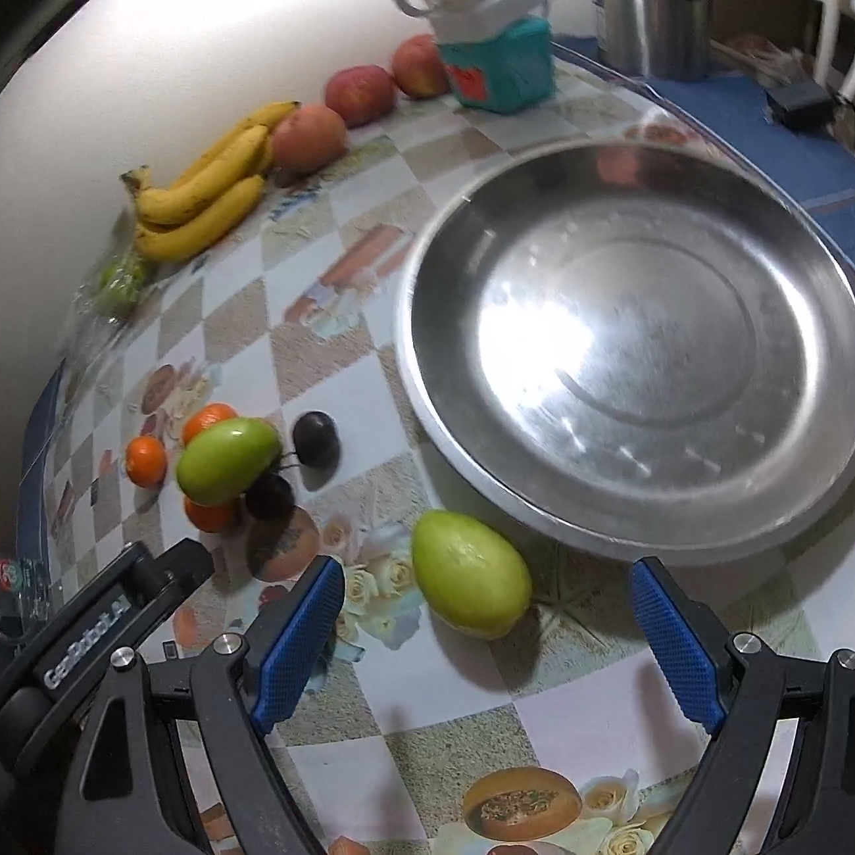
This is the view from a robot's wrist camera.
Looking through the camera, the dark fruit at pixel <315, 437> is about 18.1cm away.
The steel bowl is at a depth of 17.8cm.
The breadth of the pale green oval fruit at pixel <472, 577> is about 5.1cm.
